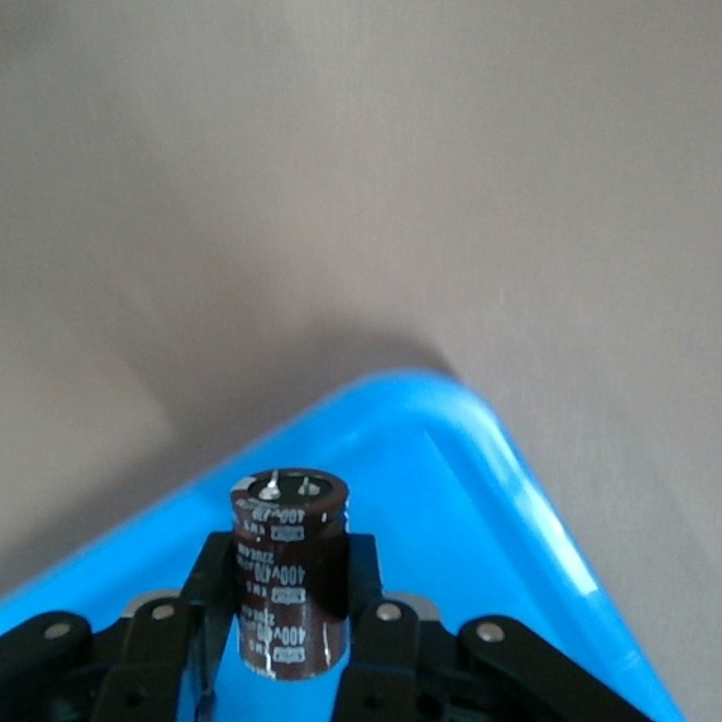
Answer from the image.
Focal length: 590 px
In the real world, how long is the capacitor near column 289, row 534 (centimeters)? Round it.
approx. 5 centimeters

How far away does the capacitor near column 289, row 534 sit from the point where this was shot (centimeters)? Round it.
approx. 13 centimeters

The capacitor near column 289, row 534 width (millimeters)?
approx. 27 millimeters

